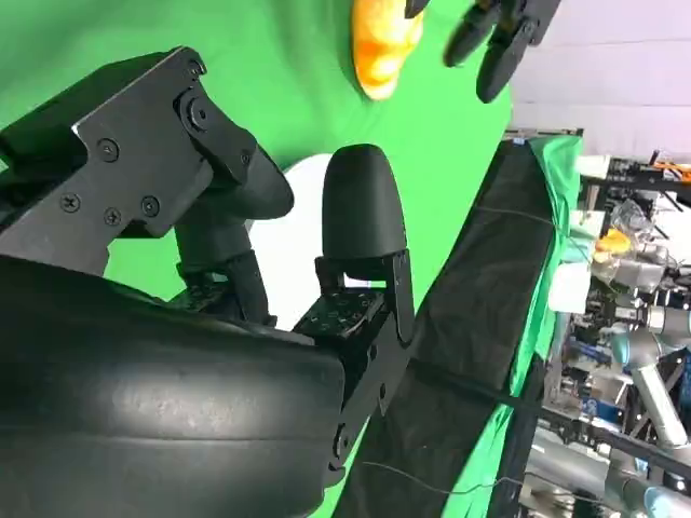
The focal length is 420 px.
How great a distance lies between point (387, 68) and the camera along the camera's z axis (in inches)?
13.02

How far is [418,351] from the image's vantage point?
0.952 m

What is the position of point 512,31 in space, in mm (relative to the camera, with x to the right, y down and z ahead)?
(103, -140, 259)

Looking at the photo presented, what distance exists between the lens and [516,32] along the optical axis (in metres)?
0.258

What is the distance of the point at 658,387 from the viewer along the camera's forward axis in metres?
0.934

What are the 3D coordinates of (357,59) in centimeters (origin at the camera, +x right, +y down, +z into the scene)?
(1.0, -15.6, 33.2)

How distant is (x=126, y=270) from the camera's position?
21.7 cm

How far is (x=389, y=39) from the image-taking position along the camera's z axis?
12.23 inches

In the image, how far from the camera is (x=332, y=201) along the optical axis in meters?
0.105

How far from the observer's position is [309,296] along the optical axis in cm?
36.5

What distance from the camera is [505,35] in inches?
10.31
